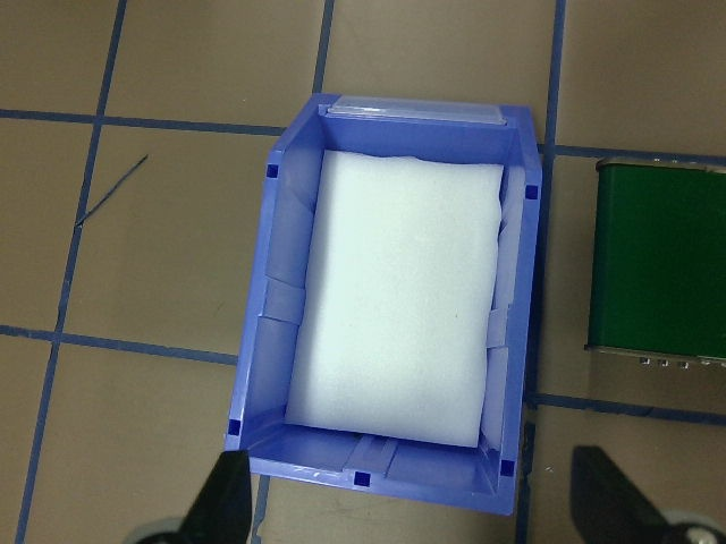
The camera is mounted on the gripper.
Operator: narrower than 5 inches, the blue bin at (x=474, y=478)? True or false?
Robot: false
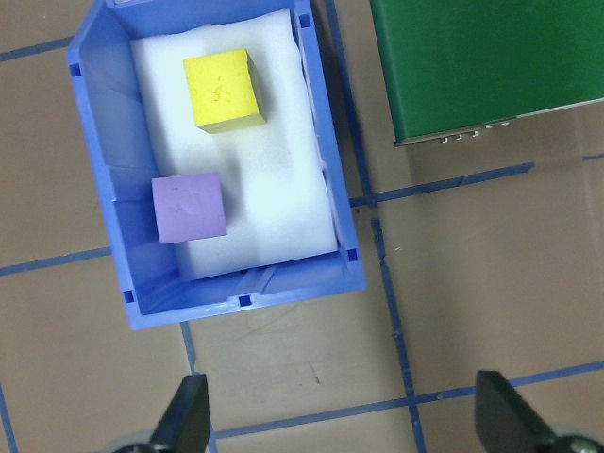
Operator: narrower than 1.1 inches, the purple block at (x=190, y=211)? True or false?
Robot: false
